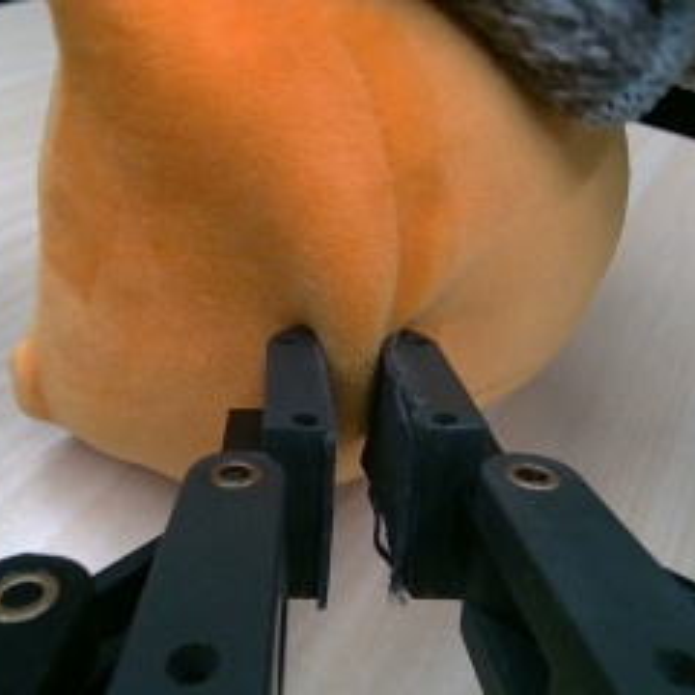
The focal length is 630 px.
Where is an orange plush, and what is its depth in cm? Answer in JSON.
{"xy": [311, 172], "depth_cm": 10.1}
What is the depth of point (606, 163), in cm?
13.5
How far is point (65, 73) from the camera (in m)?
0.104
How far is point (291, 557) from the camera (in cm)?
7.8
